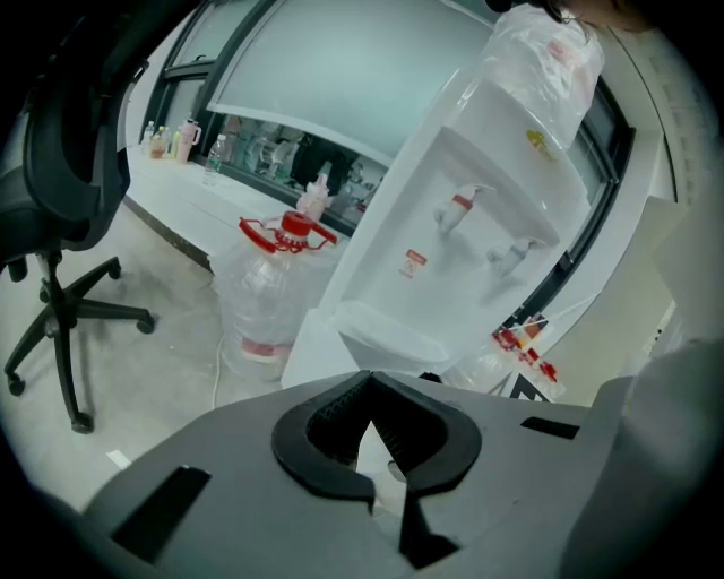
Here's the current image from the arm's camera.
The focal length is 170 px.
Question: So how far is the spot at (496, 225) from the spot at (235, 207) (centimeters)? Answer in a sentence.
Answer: They're about 78.9 centimeters apart.

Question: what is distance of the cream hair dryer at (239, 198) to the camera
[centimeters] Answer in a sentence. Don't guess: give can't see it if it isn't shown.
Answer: can't see it

